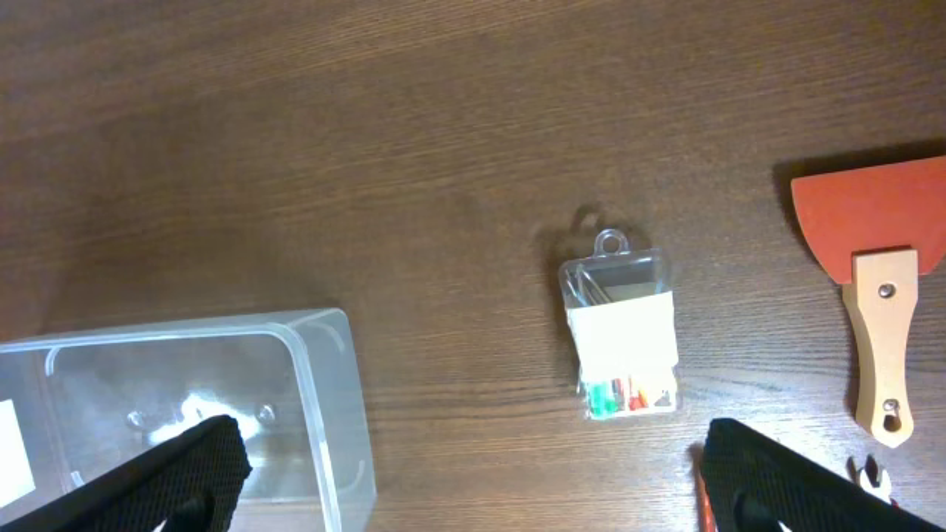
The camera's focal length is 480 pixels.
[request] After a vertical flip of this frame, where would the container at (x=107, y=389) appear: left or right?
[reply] Left.
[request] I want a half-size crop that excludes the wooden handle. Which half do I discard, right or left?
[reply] Right.
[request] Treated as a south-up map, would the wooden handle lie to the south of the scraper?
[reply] No.
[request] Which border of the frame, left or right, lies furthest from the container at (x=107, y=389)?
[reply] Right.
